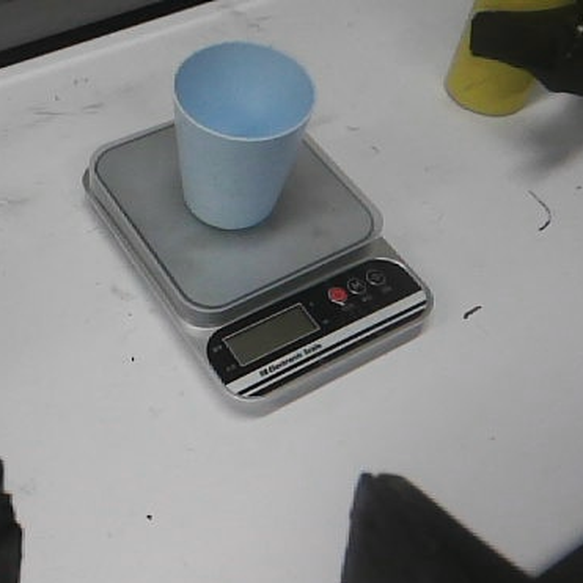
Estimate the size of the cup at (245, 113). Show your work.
True span ≈ 9.9 cm
Edges: (245, 43), (245, 227)
Span in pixels = 227 − 43 = 184 px
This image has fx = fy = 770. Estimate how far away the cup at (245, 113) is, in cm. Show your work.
Distance = focal length × true span ÷ span in pixels = 770 × 9.9 ÷ 184 = 41.4 cm
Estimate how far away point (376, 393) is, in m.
0.446
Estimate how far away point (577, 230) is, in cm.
52.7
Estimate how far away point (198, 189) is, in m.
0.434
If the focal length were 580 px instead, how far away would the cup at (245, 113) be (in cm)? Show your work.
Distance = focal length × true span ÷ span in pixels = 580 × 9.9 ÷ 184 = 31.2 cm
